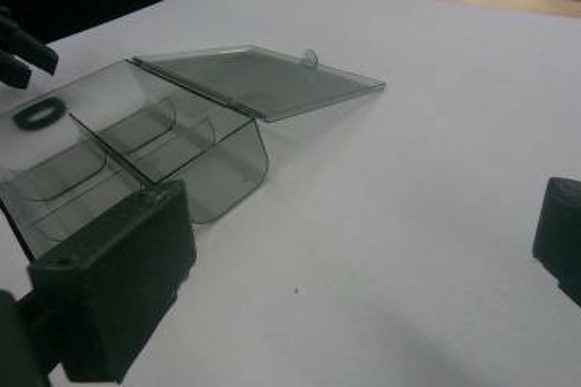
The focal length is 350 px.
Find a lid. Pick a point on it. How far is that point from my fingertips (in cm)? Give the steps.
Where the fingertips would meet: at (365, 220), depth: about 11.2 cm
Lid: at (268, 84), depth: about 31.8 cm
Ahead = object depth - fingertip depth = 31.8 - 11.2 = 20.6 cm
Right of the fingertips: about -7.1 cm
Down from the fingertips: about -10.8 cm
Total distance = sqrt(ahead^2 + right^2 + down^2) = sqrt(20.6^2 + (-7.1)^2 + (-10.8)^2) = 24.3 cm
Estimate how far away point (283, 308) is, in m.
0.16
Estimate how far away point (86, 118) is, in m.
0.29
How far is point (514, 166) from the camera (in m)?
0.21
